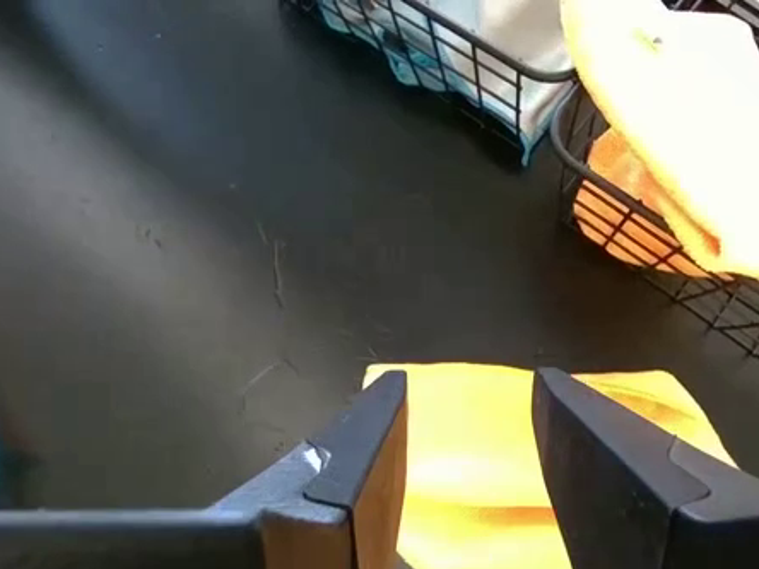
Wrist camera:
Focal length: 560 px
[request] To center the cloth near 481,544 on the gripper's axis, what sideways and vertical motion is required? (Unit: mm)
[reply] right 17 millimetres, down 177 millimetres
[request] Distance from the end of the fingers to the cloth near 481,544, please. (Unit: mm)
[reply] 231 millimetres
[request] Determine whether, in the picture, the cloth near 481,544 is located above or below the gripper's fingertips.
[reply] below
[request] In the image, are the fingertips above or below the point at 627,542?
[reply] above
